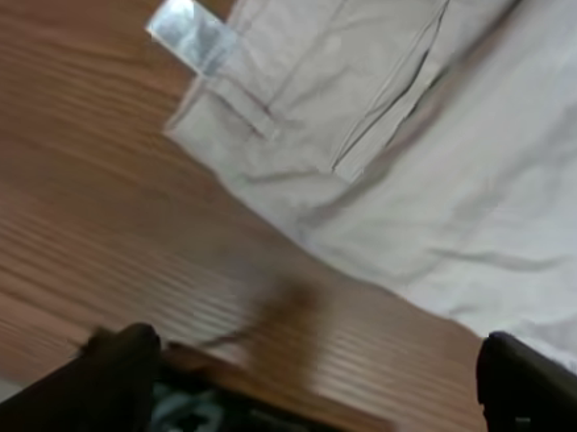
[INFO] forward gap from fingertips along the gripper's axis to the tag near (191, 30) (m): 0.24
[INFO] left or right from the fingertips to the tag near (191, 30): left
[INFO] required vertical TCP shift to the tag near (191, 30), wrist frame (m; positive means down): -0.05
